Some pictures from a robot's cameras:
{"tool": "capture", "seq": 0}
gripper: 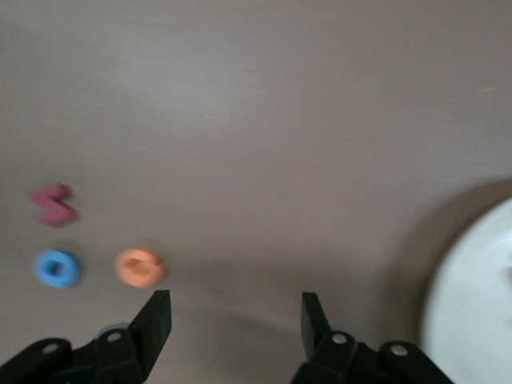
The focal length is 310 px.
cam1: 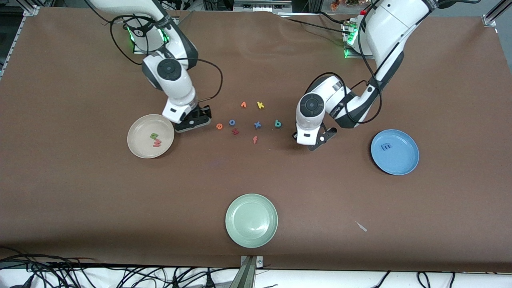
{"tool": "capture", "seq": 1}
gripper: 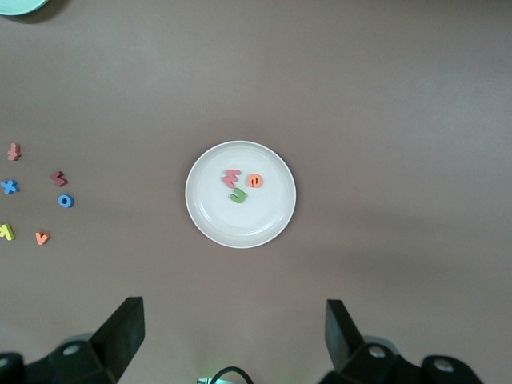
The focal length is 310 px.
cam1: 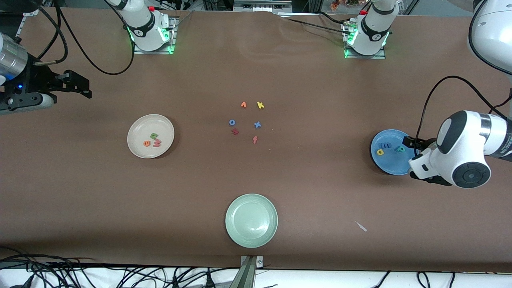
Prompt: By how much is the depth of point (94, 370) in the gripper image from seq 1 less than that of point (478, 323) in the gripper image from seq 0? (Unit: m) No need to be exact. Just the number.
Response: 0.12

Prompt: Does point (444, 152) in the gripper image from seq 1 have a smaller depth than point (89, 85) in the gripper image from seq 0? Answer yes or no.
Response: No

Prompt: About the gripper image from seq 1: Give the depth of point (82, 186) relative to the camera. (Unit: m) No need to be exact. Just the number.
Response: 0.59

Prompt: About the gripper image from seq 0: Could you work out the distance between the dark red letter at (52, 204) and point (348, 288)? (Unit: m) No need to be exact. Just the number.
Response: 0.21

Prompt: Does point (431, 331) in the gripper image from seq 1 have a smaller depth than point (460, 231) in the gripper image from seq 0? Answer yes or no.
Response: No

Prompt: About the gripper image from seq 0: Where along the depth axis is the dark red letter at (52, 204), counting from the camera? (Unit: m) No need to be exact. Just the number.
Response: 0.21

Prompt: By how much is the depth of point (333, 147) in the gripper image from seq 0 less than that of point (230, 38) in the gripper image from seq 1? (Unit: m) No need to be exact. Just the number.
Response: 0.31

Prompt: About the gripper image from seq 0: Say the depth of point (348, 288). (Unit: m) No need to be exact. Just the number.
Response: 0.22

